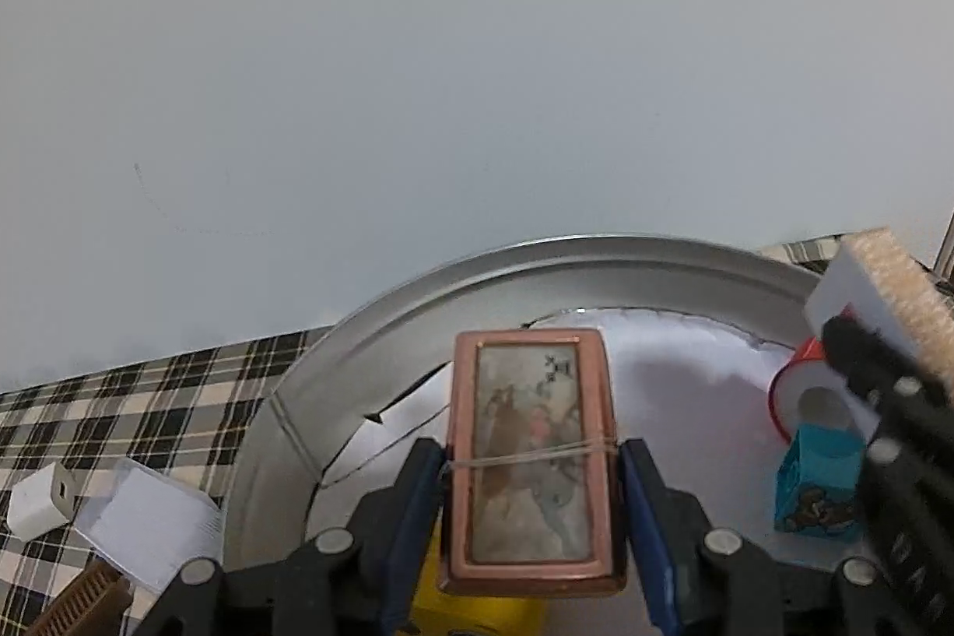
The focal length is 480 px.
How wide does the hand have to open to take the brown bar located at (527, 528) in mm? About 39 mm.
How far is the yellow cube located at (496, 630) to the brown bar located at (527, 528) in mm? About 35 mm.
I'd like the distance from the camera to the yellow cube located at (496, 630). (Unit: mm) About 107 mm.
